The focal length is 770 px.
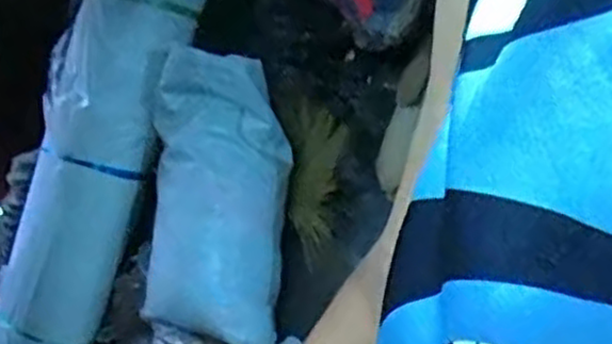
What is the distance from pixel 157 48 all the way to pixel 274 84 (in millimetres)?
314

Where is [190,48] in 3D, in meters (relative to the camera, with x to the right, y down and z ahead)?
(-0.276, -0.294, 1.826)

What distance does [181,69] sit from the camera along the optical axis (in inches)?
72.07

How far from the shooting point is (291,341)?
173.5 cm

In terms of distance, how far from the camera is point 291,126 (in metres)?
1.97

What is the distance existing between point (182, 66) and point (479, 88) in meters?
1.66

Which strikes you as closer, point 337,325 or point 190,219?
point 337,325

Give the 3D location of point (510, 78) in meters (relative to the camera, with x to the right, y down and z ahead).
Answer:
(0.053, -0.025, 0.212)

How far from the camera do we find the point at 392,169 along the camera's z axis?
5.235ft

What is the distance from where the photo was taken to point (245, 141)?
182.0cm

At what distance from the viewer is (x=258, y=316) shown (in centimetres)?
180.5

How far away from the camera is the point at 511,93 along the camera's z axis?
211 mm

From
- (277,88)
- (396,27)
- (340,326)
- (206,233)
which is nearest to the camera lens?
(340,326)

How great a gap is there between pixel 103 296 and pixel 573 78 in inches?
75.72

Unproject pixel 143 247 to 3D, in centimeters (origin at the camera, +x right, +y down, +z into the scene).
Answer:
(-43.4, 20.2, 202.0)

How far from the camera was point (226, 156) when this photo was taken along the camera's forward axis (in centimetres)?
178.8

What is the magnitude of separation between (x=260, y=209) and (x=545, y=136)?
1.63 metres

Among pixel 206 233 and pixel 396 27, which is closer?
pixel 396 27

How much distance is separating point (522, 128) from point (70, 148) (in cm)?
175.2

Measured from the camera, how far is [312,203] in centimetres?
192.1

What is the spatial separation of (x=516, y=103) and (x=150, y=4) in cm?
176.7

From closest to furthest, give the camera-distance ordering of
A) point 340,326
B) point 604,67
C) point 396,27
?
point 604,67 → point 340,326 → point 396,27
